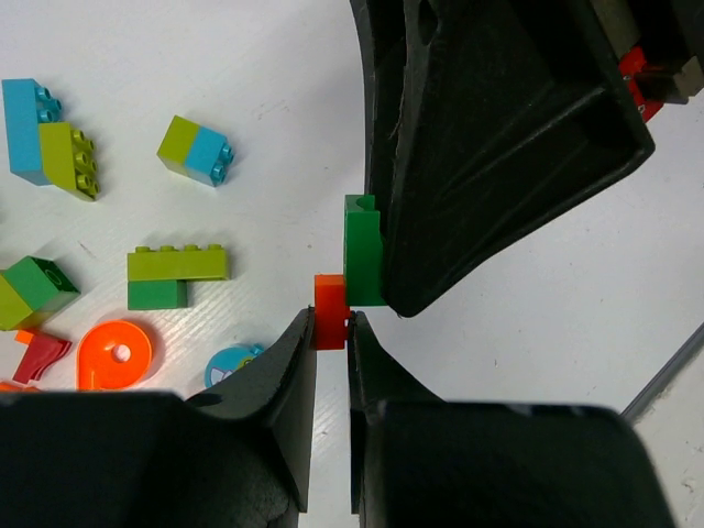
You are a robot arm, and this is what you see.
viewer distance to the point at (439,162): 0.107 meters.
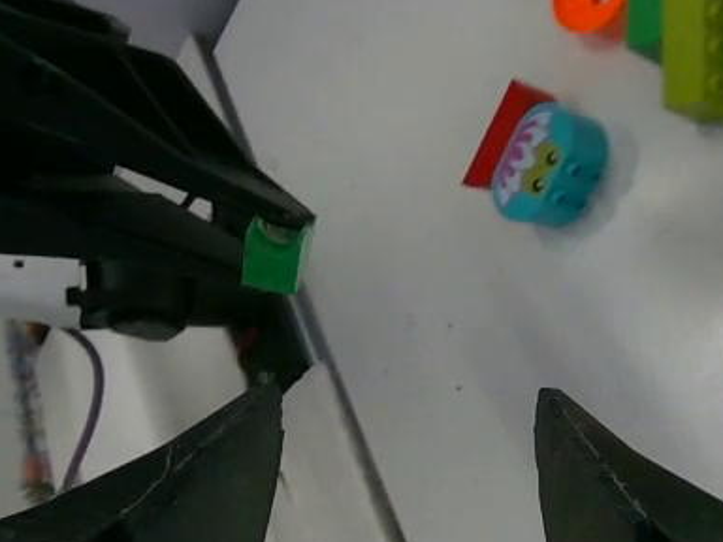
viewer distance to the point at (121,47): 0.229 meters.
